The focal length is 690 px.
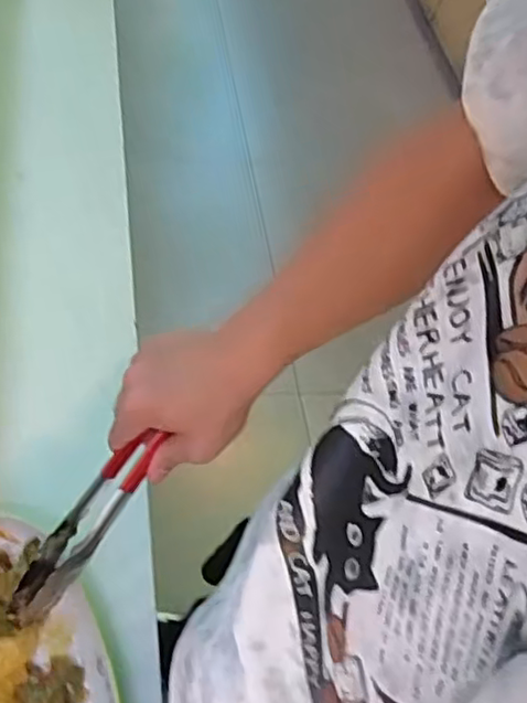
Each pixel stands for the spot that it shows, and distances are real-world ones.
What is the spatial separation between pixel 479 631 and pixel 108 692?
1.228ft

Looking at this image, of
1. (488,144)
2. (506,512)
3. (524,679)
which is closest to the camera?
(524,679)

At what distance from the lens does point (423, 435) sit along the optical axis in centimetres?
29.4

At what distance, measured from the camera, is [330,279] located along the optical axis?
1.459 ft

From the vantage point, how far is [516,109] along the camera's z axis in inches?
14.57

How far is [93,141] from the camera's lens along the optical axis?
1469 mm

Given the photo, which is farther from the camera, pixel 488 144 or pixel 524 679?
pixel 488 144

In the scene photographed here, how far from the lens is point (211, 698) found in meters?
0.414

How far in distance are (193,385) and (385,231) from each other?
0.153 metres

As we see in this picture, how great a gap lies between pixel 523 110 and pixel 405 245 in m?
0.099

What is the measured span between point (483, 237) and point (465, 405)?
66mm

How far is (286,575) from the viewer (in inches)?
13.45

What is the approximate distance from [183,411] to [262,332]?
75 millimetres

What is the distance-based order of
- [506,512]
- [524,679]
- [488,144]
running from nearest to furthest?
[524,679]
[506,512]
[488,144]

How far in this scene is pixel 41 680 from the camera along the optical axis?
511mm

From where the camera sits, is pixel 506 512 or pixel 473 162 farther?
pixel 473 162

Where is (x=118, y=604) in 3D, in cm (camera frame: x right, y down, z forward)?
(-12.6, 21.8, 56.7)

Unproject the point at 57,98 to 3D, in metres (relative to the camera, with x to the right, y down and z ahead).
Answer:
(-0.406, -0.488, 1.308)

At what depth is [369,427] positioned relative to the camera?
1.049 ft

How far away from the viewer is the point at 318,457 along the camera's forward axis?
33.6cm

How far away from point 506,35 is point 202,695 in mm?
412

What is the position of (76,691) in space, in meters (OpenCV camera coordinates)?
(-0.148, 0.269, 0.512)
